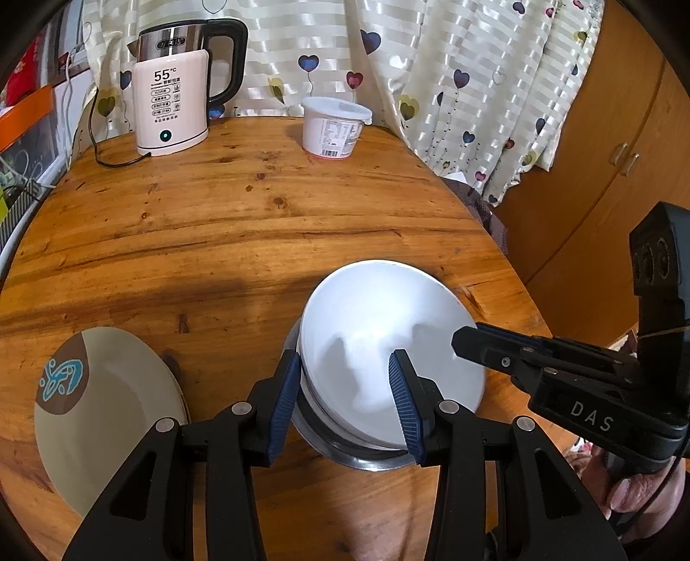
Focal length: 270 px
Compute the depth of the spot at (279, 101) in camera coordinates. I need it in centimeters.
47.9 centimeters.
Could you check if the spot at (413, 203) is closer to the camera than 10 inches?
No.
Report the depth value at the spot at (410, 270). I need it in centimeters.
17.1 centimeters.
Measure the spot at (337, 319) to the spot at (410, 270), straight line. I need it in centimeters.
5.8 centimeters.
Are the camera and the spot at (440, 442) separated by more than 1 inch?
Yes.
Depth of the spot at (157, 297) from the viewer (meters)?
0.198 meters.
